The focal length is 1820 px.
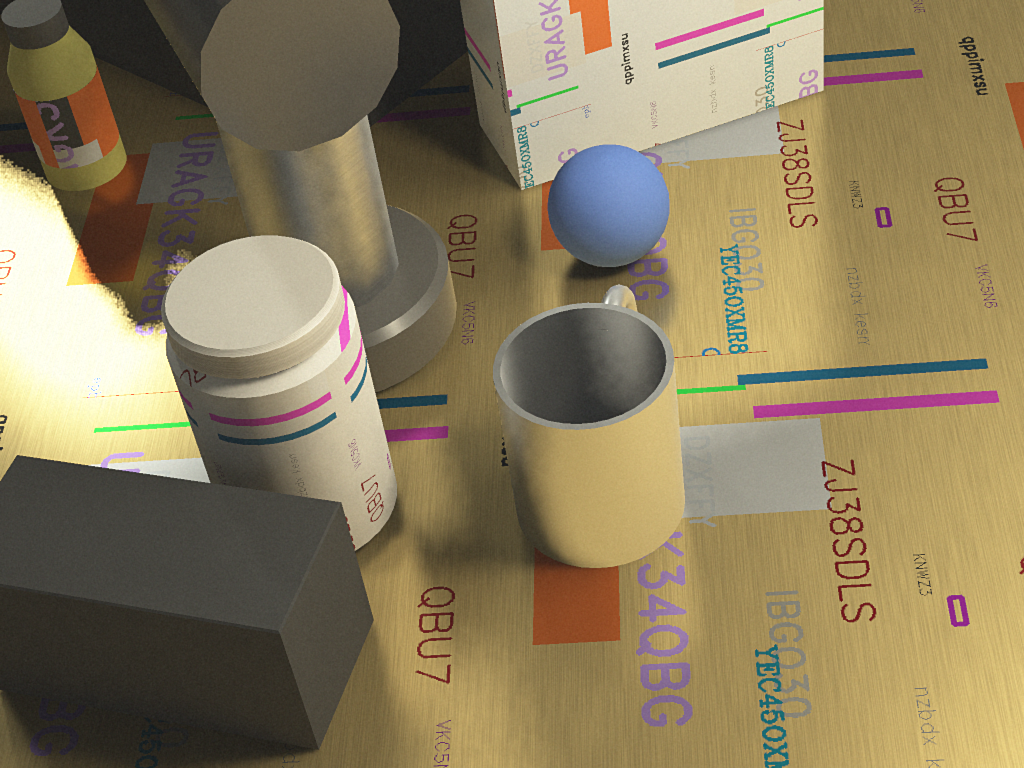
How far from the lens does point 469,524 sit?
2.470ft

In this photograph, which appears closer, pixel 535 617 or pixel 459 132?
pixel 535 617

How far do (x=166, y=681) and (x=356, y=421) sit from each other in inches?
4.79

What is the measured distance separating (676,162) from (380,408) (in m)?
0.21

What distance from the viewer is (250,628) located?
24.98 inches

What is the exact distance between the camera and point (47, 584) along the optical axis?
0.66 meters

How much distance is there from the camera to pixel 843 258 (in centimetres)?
84.2

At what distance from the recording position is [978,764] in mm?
644

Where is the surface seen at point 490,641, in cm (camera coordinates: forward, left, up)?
(70.8, 0.8, -10.0)

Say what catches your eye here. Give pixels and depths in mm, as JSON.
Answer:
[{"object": "ball", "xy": [608, 205], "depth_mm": 817}, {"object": "mug", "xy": [600, 466], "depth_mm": 686}]

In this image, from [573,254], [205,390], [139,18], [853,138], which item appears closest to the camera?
[205,390]

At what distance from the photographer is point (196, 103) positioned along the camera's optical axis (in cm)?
99.5

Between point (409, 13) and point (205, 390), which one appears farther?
point (409, 13)

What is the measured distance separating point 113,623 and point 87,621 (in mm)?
11

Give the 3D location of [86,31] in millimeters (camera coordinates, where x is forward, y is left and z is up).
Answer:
(1028, 241, 199)

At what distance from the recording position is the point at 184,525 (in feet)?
2.21

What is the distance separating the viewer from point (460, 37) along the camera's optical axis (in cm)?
99.0
